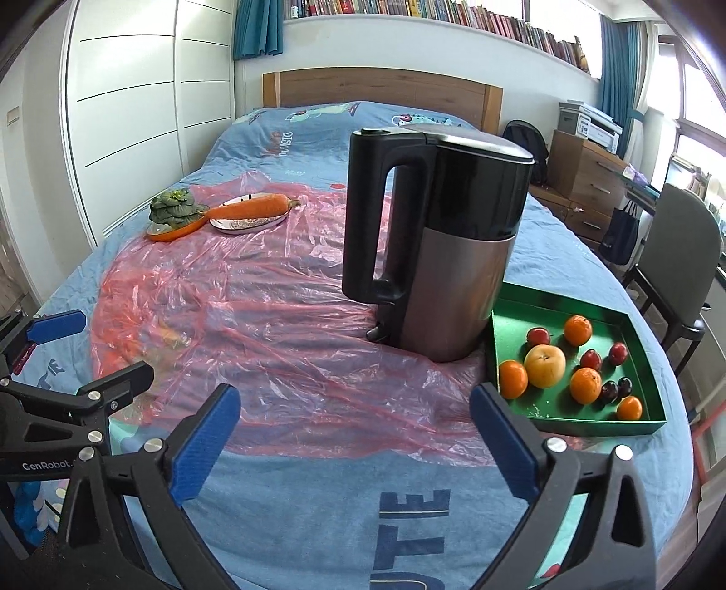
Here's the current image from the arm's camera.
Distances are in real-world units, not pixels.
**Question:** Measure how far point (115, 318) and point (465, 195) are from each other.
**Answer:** Approx. 488 mm.

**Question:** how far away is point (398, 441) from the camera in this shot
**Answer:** Approx. 224 mm.

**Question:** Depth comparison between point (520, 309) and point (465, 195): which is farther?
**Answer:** Point (520, 309).

